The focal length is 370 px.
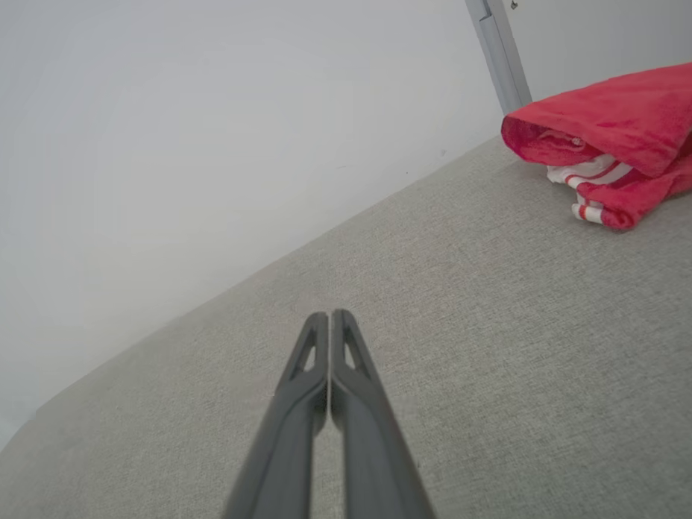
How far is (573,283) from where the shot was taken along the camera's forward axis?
0.708 feet

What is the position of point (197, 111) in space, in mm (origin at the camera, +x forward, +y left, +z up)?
(540, 227, 227)

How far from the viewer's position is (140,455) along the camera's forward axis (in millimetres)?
298

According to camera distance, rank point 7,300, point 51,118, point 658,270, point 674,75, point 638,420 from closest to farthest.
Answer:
point 638,420 < point 658,270 < point 674,75 < point 51,118 < point 7,300

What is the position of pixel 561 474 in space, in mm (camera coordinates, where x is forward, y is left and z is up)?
(156, -90, -90)

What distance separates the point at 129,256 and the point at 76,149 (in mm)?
202

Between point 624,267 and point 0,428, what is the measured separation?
4.241 feet

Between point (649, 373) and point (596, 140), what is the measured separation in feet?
0.437

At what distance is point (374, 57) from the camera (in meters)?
0.538

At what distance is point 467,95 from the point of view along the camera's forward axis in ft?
1.903

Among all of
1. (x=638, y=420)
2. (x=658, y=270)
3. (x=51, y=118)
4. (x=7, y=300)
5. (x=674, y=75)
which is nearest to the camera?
(x=638, y=420)

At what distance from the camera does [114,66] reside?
1.619ft

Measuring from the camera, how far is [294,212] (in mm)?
643

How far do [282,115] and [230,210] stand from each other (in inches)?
7.29

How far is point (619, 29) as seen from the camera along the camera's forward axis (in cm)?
61.1

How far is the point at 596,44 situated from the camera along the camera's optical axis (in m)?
0.620

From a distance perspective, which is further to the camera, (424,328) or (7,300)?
(7,300)

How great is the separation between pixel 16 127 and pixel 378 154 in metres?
0.572

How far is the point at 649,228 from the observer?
0.217m

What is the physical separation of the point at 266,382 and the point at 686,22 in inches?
34.27

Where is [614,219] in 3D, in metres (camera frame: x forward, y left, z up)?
(0.223, -0.157, 0.024)

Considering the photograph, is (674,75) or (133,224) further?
(133,224)
